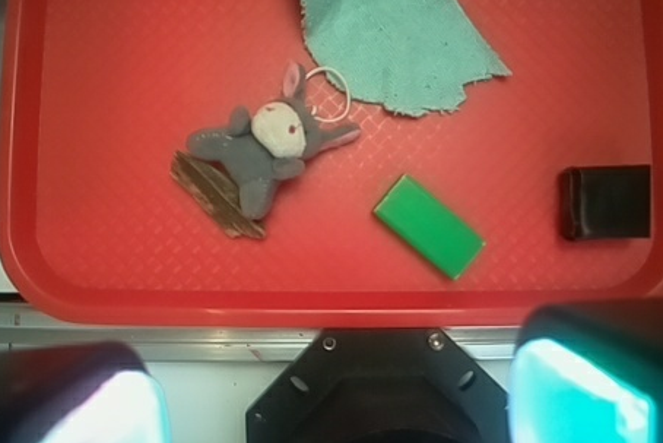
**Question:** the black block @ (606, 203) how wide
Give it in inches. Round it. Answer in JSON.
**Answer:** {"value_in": 2}

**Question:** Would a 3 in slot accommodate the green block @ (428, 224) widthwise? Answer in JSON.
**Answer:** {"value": true}

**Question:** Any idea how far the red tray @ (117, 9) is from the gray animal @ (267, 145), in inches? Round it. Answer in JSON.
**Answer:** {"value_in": 5}

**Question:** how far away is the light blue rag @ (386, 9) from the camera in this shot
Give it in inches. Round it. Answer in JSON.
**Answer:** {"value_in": 11}

